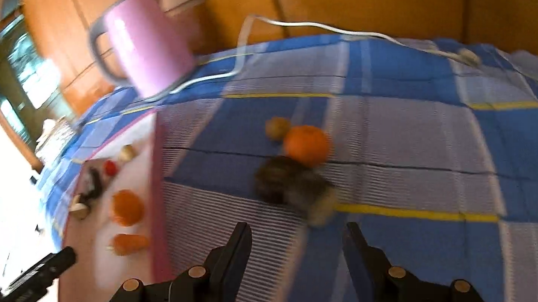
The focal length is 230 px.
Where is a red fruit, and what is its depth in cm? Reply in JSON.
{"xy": [109, 168], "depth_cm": 26.6}
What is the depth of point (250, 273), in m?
0.156
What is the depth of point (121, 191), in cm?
19.4
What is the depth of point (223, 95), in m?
0.335
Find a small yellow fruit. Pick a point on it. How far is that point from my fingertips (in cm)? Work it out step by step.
Where the fingertips would meet: pixel (298, 229), depth ≈ 12.9 cm
Small yellow fruit: pixel (277, 128), depth ≈ 23.4 cm
Forward = object depth - fingertip depth = 23.4 - 12.9 = 10.5 cm
Right of the fingertips ≈ -2.1 cm
Down from the fingertips ≈ -7.5 cm
Total distance = sqrt(forward^2 + right^2 + down^2) = sqrt(10.5^2 + (-2.1)^2 + (-7.5)^2) = 13.1 cm
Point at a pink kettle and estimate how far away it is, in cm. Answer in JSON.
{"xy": [155, 58], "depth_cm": 35.7}
